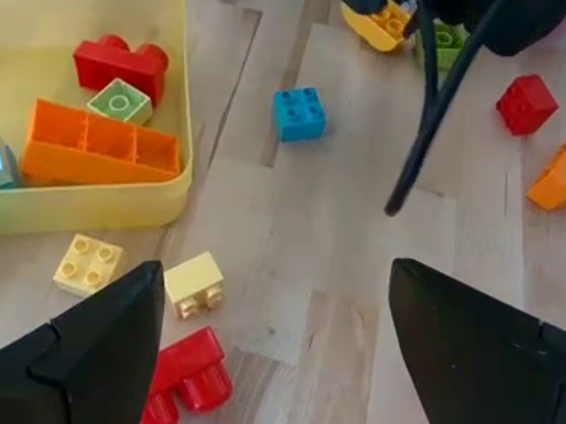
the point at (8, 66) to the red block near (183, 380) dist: 0.286 m
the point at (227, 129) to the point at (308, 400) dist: 0.194 m
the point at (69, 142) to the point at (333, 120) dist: 0.194 m
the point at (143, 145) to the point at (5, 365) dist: 0.275 m
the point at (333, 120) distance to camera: 0.381 m
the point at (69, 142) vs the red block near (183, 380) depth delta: 0.040 m
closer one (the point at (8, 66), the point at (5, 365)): the point at (5, 365)
